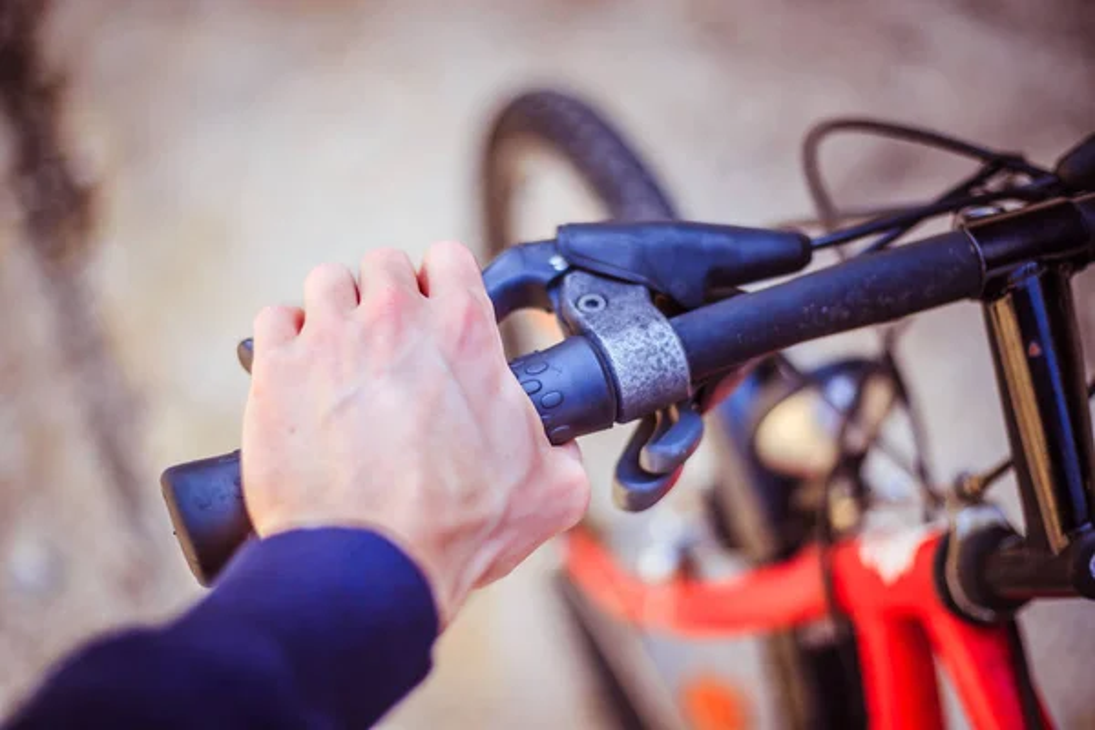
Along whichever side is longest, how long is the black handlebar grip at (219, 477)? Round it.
0.13 meters
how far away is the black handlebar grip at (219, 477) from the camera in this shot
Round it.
0.40 meters
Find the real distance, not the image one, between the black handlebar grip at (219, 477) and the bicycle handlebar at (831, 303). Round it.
0.20 meters
